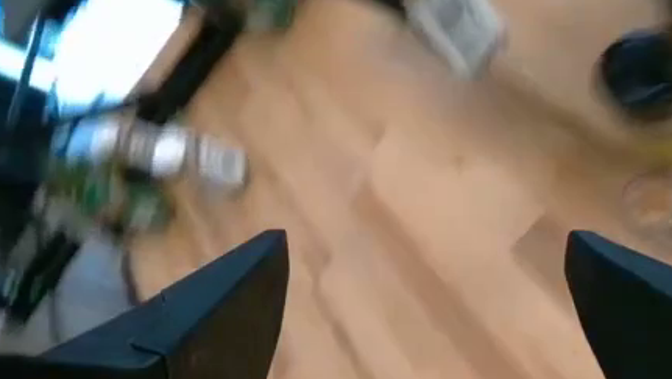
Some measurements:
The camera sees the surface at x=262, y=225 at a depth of 23.6 inches.
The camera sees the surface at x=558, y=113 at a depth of 15.9 inches.
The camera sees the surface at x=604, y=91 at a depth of 9.5 inches.
